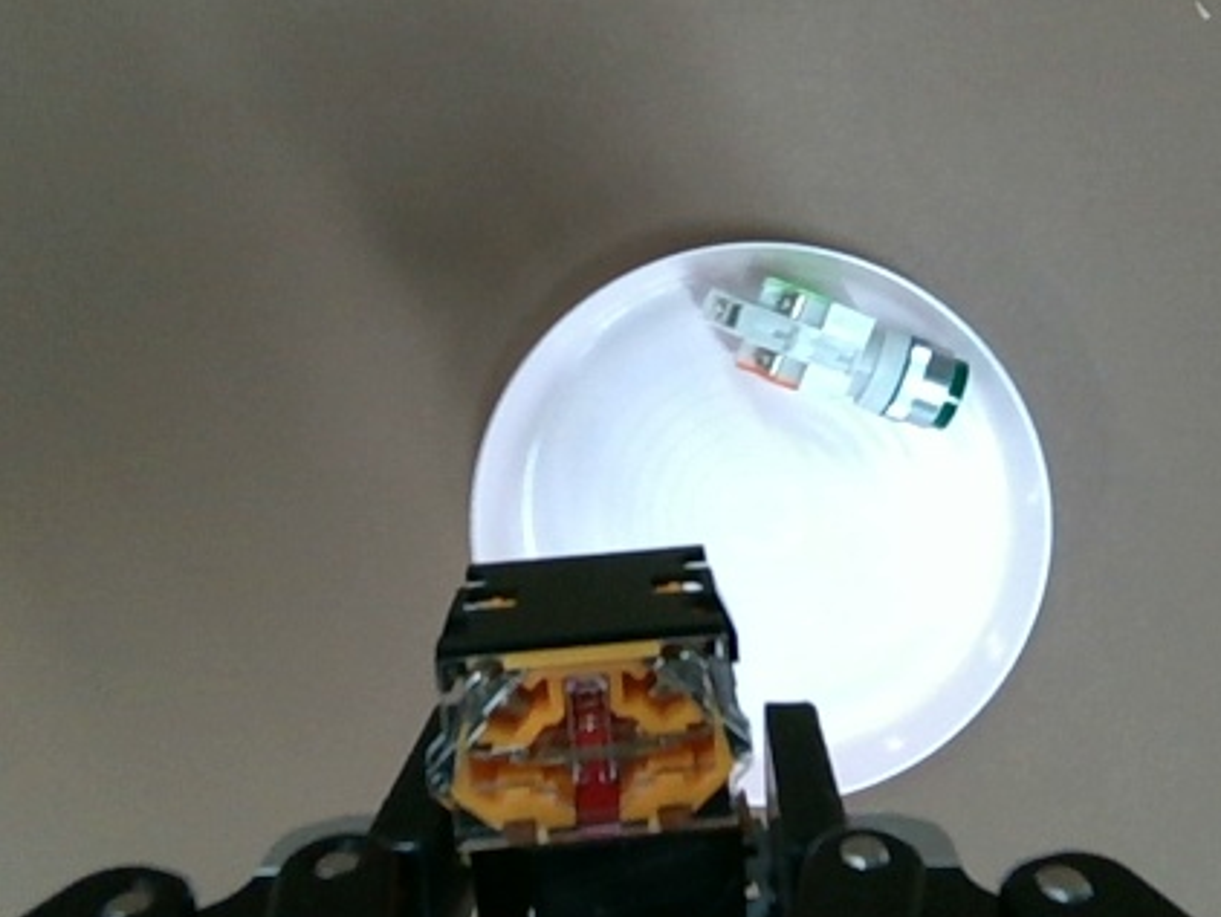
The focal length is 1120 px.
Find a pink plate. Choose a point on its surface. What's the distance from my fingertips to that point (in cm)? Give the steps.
Where the fingertips would meet: pixel (624, 759), depth ≈ 16.4 cm
Pink plate: pixel (924, 608), depth ≈ 36.9 cm
Forward = object depth - fingertip depth = 36.9 - 16.4 = 20.5 cm
Right of the fingertips ≈ 8.5 cm
Down from the fingertips ≈ 2.5 cm
Distance = √(forward² + right² + down²) = √(20.5² + 8.5² + 2.5²) = 22.3 cm
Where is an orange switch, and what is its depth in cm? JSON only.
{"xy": [591, 739], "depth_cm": 12.7}
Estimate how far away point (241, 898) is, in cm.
11.8
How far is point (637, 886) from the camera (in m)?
0.13
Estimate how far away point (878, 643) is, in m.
0.37
